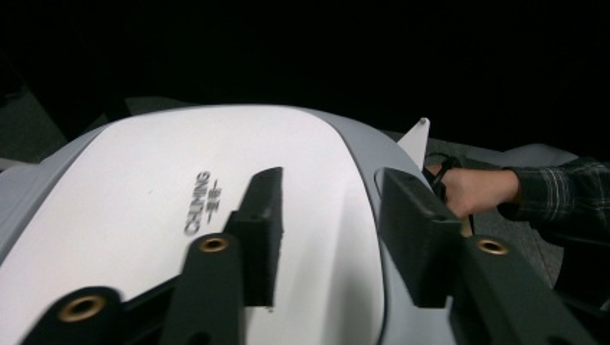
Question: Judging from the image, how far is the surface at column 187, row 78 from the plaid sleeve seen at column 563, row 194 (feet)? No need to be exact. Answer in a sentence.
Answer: distance from the surface at column 187, row 78 to the plaid sleeve seen at column 563, row 194 is roughly 5 ft

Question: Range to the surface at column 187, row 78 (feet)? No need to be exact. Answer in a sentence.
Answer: The distance from the camera to the surface at column 187, row 78 is 5 ft.

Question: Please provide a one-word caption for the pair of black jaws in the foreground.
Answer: Gripper

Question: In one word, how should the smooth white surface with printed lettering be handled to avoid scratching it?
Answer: Gently

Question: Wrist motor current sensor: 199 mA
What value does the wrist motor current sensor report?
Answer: 199 mA

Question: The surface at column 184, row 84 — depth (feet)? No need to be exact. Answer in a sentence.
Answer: The z-distance from the camera to the surface at column 184, row 84 is 5 ft.

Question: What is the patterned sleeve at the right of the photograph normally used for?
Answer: Covering a person's arm

